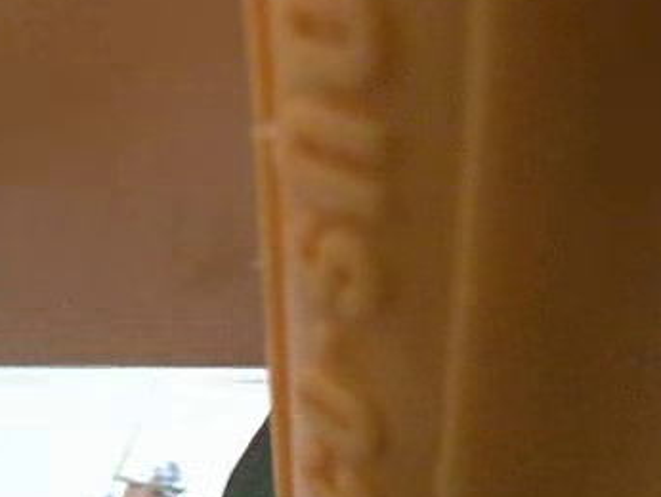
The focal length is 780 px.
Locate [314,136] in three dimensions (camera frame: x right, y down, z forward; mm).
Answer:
(-1, -7, 50)

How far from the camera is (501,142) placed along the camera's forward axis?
43 millimetres

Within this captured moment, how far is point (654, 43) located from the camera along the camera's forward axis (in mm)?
40

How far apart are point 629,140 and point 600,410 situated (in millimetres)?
17

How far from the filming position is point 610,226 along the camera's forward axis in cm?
4.3

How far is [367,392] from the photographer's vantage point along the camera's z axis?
2.13 inches

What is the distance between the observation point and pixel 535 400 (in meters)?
0.048

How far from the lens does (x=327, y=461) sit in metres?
0.059

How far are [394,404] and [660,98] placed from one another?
26 millimetres

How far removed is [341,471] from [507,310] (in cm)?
2.0

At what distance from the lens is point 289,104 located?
5.1cm

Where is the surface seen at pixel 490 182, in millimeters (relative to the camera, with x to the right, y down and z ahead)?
(9, -4, 44)

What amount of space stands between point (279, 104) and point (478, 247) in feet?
0.055

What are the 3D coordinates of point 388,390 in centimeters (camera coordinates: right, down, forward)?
(0.4, 1.0, 5.3)

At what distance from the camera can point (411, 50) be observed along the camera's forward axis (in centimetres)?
4.4

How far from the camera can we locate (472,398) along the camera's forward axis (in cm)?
4.9
